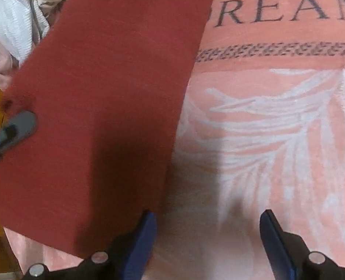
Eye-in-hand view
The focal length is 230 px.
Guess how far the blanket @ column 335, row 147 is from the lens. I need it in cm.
12.1 centimeters
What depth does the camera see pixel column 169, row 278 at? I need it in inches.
6.9 inches
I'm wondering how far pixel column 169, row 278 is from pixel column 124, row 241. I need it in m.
0.116 meters
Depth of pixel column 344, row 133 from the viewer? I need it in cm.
11.8 centimeters
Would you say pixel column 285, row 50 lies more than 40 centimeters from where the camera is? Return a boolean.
false
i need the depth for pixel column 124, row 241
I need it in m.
0.092 meters
